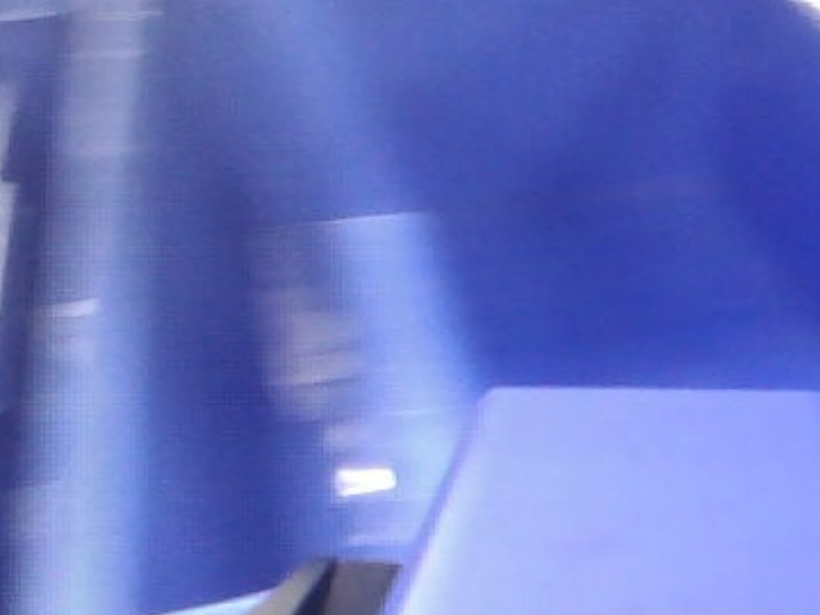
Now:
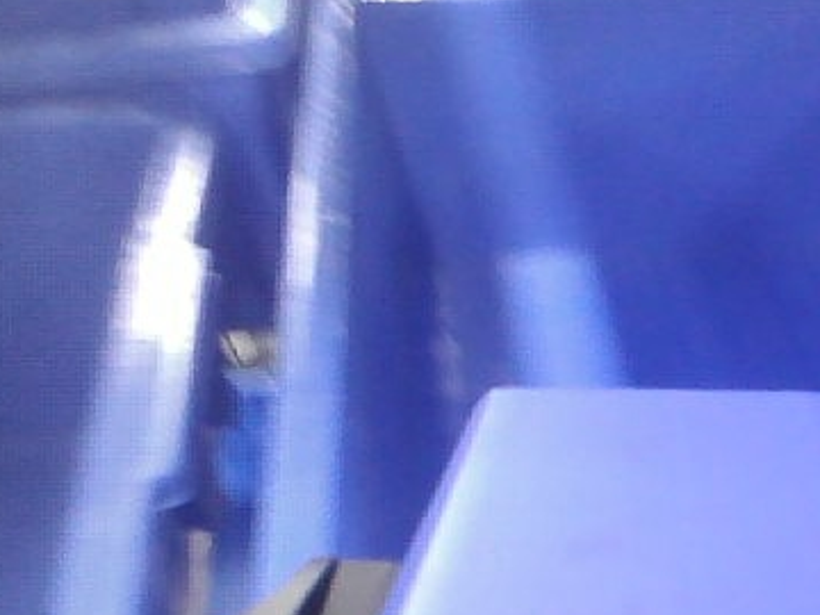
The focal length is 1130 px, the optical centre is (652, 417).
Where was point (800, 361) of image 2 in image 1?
[620, 298]
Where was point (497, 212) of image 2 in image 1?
[322, 168]
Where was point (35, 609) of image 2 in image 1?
out of view
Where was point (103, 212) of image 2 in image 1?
out of view
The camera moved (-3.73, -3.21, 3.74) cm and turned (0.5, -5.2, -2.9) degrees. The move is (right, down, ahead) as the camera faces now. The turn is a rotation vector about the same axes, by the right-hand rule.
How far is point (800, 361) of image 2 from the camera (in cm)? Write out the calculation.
In image 1: (620, 298)
Lens distortion: small
Corrected for the turn = (620, 298) rotated by (-0.5, 5.2, 2.9) degrees = (728, 309)
Shift in x = 728 - 800 = -72 px
Pixels from centre = 728 - 652 = 76 px
Depth = (focal length * move right - pixels from centre * move ahead) / shift = (1130 * (-3.73) - 76 * 3.74) / (-72) = (-4214.9 - 284.24) / (-72) = -4499.14 / (-72) = 62.5 cm
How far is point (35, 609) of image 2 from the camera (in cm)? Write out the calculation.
In image 1: out of view, so can't triangulate
Depth by eye ≈ 49.5 cm
